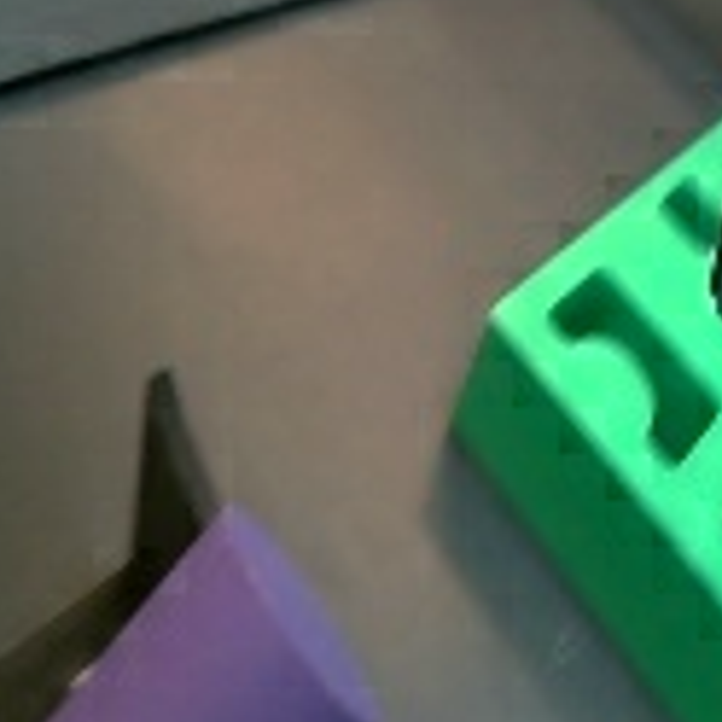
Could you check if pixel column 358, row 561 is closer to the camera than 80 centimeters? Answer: Yes.
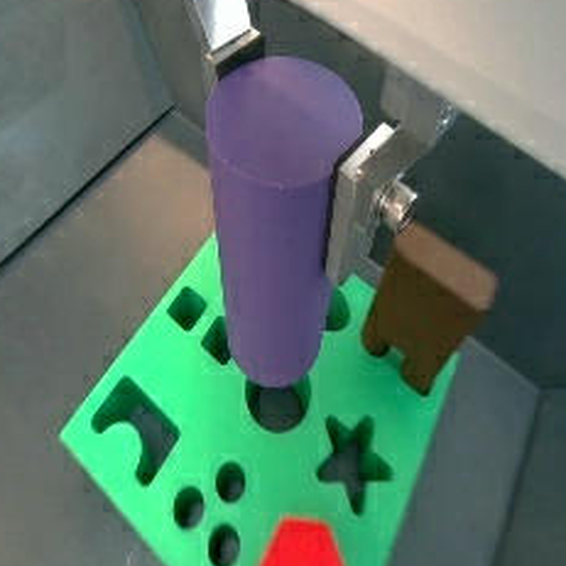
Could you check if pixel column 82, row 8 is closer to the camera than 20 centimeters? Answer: No.
